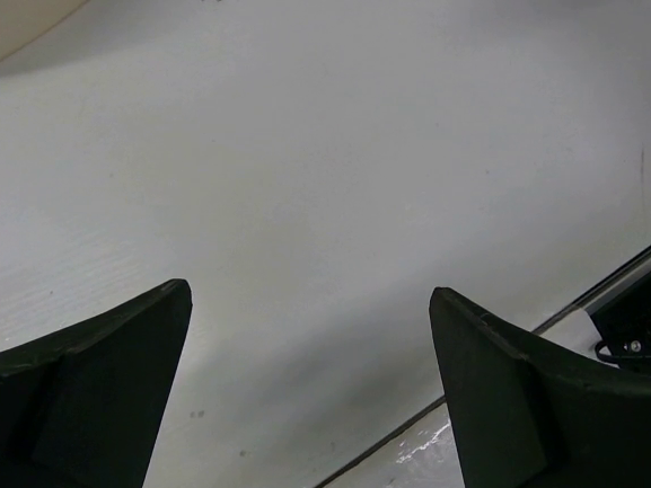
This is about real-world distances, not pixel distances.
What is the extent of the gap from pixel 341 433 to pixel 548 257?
238 millimetres

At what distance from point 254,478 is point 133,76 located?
307 mm

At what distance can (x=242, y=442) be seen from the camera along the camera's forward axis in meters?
0.29

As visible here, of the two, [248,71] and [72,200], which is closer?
[72,200]

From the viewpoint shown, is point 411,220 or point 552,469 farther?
point 411,220

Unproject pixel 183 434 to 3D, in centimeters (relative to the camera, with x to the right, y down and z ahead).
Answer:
(-9.3, 12.5, 28.7)

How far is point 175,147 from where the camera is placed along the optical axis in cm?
33.5

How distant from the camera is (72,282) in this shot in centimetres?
29.4

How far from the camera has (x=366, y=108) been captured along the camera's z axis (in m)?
0.39

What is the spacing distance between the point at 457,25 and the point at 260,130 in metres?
0.24

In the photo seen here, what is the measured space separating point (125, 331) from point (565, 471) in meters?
0.09

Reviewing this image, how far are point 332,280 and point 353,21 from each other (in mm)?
242

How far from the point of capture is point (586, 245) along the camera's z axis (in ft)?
1.33

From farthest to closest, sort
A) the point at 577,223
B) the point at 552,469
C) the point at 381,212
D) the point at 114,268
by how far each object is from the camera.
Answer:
the point at 577,223
the point at 381,212
the point at 114,268
the point at 552,469

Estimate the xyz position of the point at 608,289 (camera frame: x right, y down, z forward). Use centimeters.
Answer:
(25.4, 4.0, 39.3)

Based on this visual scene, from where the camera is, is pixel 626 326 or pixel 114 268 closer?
pixel 114 268

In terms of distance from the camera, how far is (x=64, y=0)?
33.1cm

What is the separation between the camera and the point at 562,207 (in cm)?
40.9

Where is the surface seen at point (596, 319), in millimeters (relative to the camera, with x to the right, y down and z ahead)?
(234, 65, 380)

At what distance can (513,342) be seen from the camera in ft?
0.30

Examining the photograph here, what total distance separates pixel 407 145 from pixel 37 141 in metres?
0.29

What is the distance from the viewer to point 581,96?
45.2cm

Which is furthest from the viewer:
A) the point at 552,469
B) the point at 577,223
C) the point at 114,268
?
the point at 577,223
